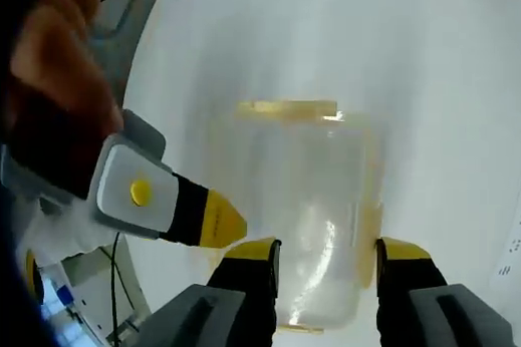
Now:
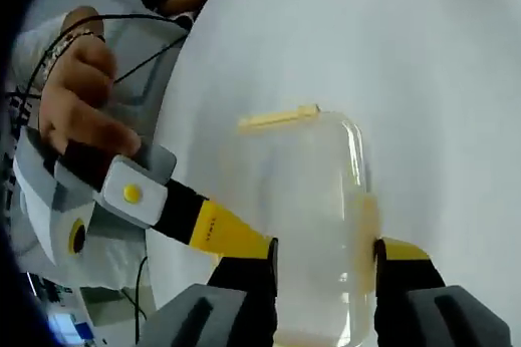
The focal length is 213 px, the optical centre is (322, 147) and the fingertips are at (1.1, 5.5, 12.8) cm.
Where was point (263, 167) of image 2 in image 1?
[261, 156]
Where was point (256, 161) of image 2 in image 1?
[253, 149]
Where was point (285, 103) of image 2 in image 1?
[283, 84]
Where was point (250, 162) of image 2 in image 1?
[246, 149]
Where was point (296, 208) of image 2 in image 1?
[299, 204]
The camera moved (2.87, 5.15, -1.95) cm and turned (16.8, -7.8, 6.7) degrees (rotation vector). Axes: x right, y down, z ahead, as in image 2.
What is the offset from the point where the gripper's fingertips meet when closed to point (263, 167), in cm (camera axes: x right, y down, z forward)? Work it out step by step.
In image 1: (261, 156)
Lens distortion: small
With the camera's turn undone = (261, 156) rotated by (-16.8, 7.8, -6.7) degrees = (294, 226)
Parallax in y = 226 − 167 = 59 px
Pixels from centre = 226 − 147 = 79 px
Depth = (focal length × move down − pixels from centre × move ahead) ÷ parallax = (213 × 5.15 − 79 × (-1.95)) ÷ 59 = (1096.95 − (-154.05)) ÷ 59 = 1251 ÷ 59 = 21.2 cm
Right of the camera ≈ -6.0 cm
Down from the camera ≈ 2.1 cm
From the fingertips = (right, down, depth) − fingertips = (-6.0, 2.1, 21.2) − (1.1, 5.5, 12.8) = (-7.1, -3.4, 8.4) cm
Between the fingers? no
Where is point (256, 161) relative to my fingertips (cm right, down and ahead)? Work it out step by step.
In image 1: (253, 149)
Lens distortion: small
With the camera's turn undone = (253, 149) rotated by (-16.8, 7.8, -6.7) degrees = (286, 219)
Parallax in y = 219 − 161 = 58 px
Pixels from centre = 219 − 147 = 72 px
Depth = (focal length × move down − pixels from centre × move ahead) ÷ parallax = (213 × 5.15 − 72 × (-1.95)) ÷ 58 = (1096.95 − (-140.4)) ÷ 58 = 1237.35 ÷ 58 = 21.3 cm
Right of the camera ≈ -6.8 cm
Down from the camera ≈ 1.5 cm
From the fingertips = (right, down, depth) − fingertips = (-6.8, 1.5, 21.3) − (1.1, 5.5, 12.8) = (-7.9, -4.0, 8.5) cm
Between the fingers? no
